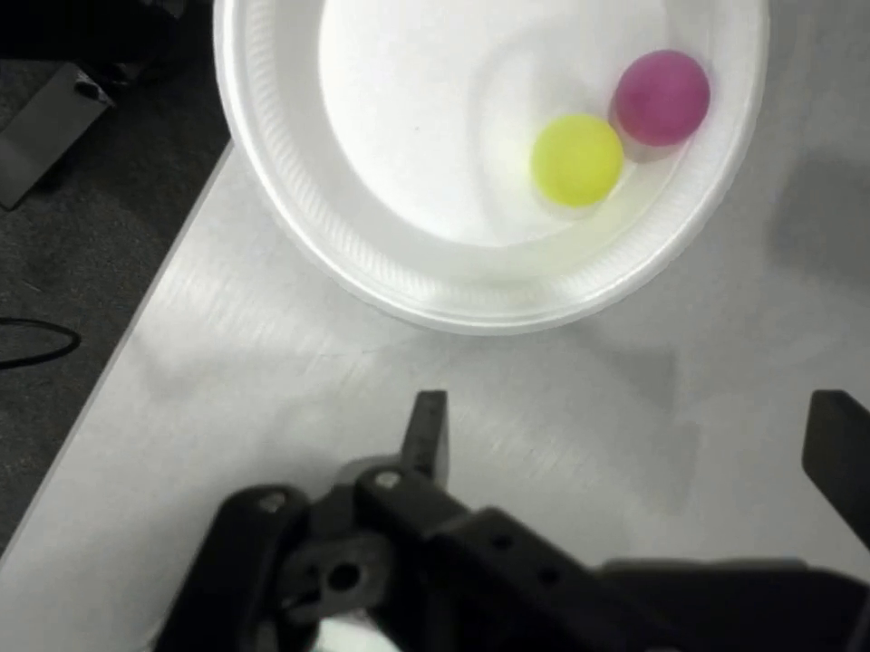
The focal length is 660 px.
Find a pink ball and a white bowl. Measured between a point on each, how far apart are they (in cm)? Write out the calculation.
Pink ball: at (663, 87), depth ≈ 27.5 cm
White bowl: at (394, 98), depth ≈ 28.6 cm
Gap in the image plane ≈ 11.3 cm
Depth gap = 28.6 - 27.5 = 1.1 cm
Distance = √(gap in the image plane² + depth gap²) = √(11.3² + 1.1²) = 11.4 cm
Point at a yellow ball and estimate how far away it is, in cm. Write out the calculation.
Position in the image: (579, 155)
Edges: (532, 160), (623, 160)
Size in the image = 623 - 532 = 91 px
Real size ≈ 3.9 cm
Depth = focal length × real size / size in the image = 660 × 3.9 / 91 = 28.3 cm
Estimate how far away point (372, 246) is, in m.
0.295
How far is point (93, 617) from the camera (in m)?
0.351
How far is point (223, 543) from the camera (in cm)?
9.8
